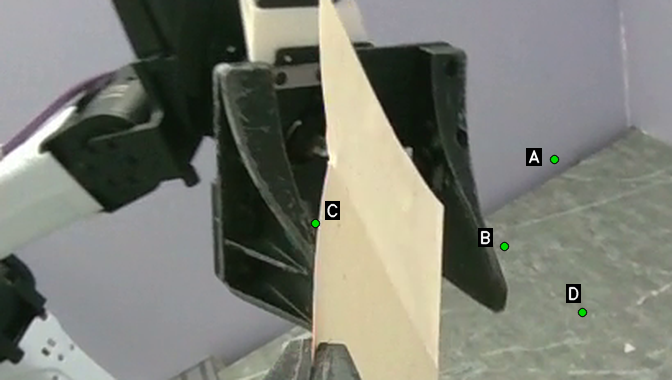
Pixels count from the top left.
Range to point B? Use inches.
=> 37.8 in
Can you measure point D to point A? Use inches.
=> 12.4 in
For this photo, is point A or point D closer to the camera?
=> point D
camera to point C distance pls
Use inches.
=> 11.4 in
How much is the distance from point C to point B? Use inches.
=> 28.1 in
